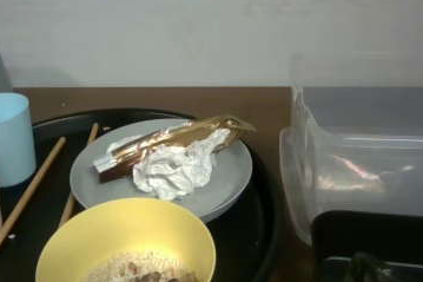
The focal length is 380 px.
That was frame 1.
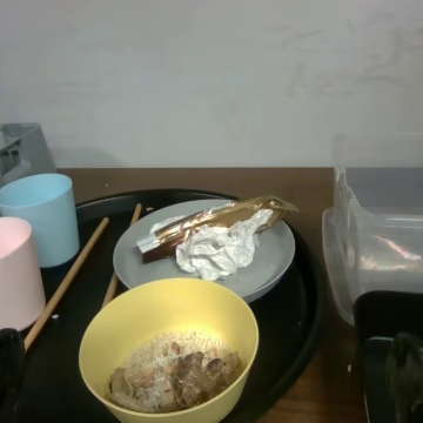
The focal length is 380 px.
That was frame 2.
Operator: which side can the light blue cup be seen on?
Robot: left
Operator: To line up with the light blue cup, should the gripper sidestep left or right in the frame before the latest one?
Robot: left
